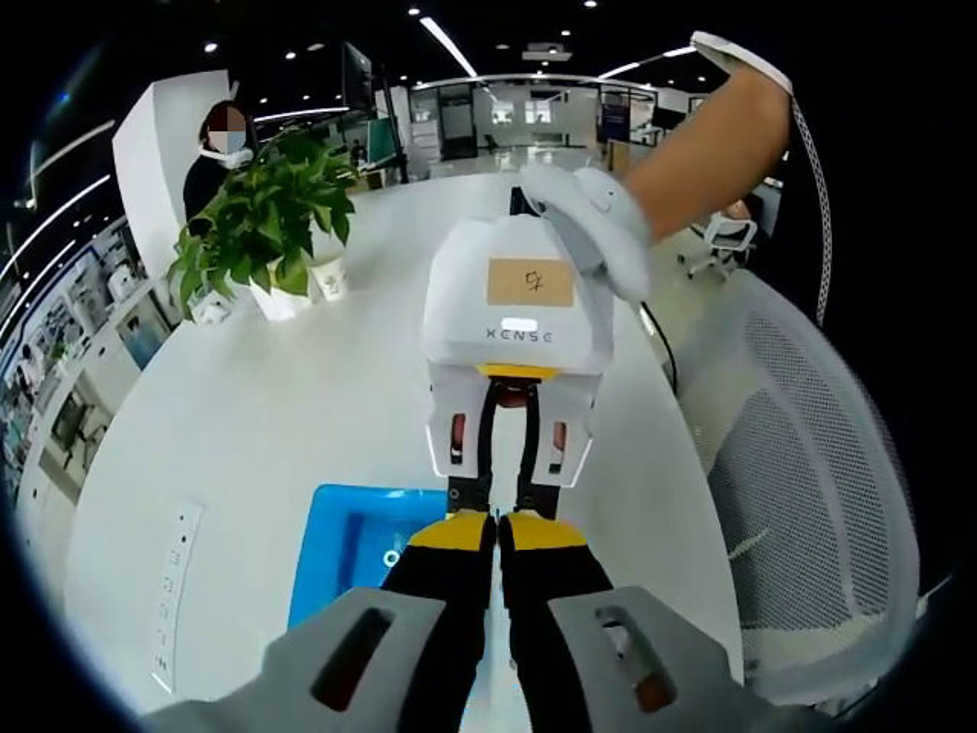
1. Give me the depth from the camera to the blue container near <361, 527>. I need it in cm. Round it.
25
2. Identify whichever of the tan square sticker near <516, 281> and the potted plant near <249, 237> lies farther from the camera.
potted plant
